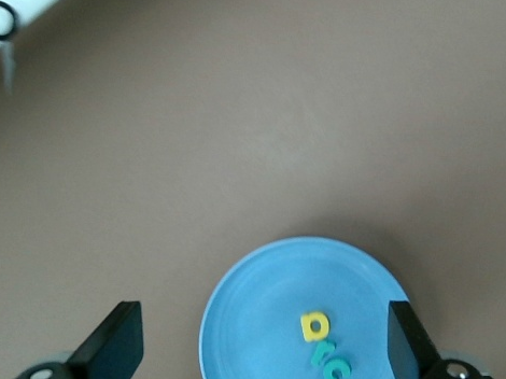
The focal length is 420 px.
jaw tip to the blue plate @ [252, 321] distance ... 24.4cm.
